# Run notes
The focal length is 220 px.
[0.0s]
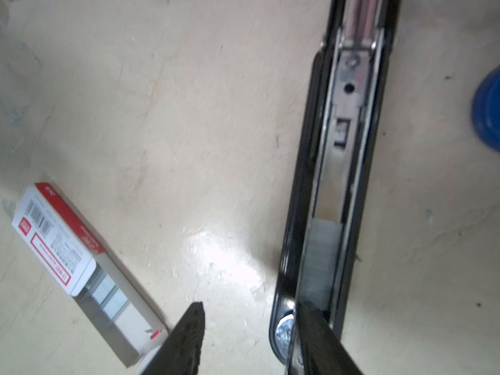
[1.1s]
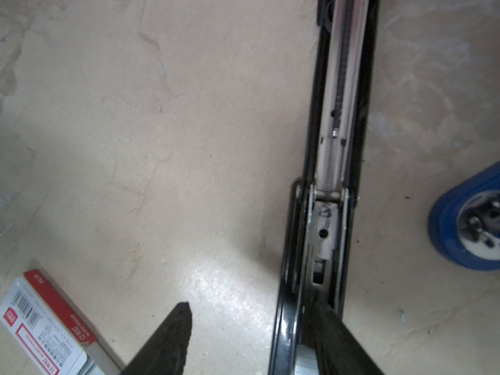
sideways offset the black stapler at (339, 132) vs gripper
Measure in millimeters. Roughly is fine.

It comes to 39 mm right.

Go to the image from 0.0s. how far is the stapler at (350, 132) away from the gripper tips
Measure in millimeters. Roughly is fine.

Around 81 mm to the stapler at (350, 132).

